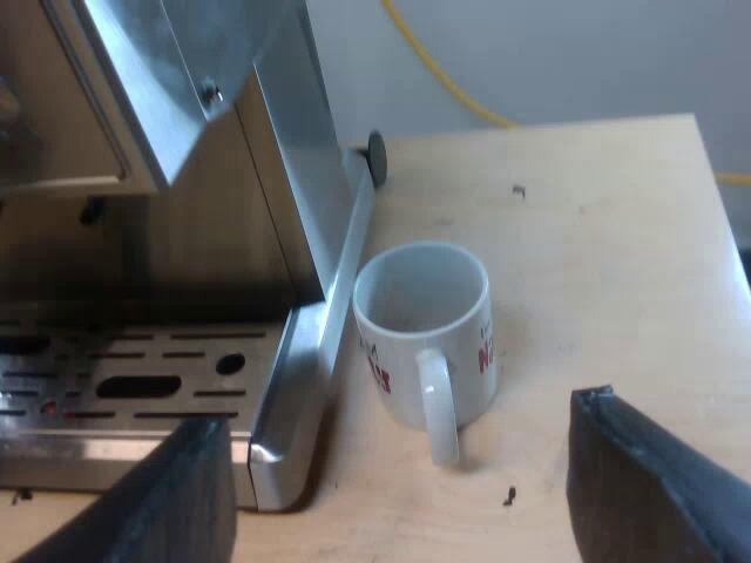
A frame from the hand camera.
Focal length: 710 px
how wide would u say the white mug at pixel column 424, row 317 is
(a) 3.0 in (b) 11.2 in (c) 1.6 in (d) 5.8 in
a
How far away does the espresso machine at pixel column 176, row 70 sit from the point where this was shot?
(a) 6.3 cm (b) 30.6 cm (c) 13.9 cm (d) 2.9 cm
b
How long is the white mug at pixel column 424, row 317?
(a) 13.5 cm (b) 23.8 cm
a
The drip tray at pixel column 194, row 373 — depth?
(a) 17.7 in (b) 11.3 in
a
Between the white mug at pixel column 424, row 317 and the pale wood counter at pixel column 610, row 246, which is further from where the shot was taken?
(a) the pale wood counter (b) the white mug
a
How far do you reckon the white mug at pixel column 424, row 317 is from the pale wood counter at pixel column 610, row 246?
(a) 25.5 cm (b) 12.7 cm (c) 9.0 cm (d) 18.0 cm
d
